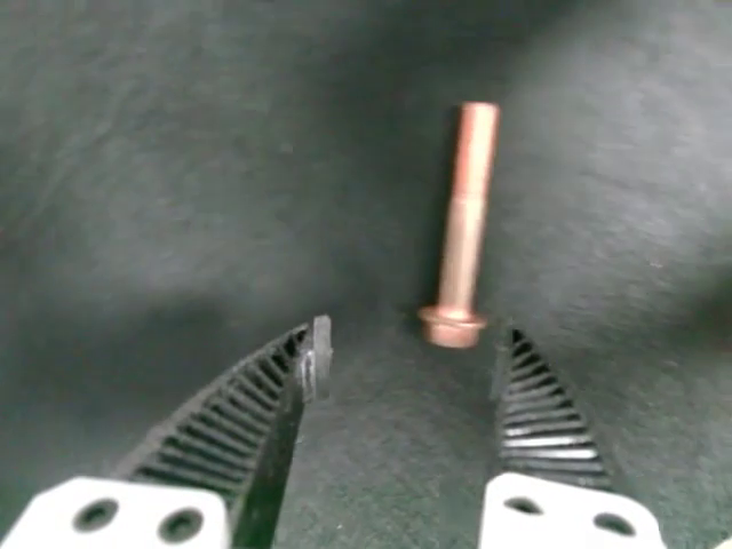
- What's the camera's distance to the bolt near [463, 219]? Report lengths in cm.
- Roughly 16.1 cm
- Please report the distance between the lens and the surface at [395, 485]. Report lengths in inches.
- Roughly 7.6 in
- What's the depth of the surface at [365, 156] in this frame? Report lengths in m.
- Roughly 0.165 m
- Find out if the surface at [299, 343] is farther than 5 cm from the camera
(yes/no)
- Yes
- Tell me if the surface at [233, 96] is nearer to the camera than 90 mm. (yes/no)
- No
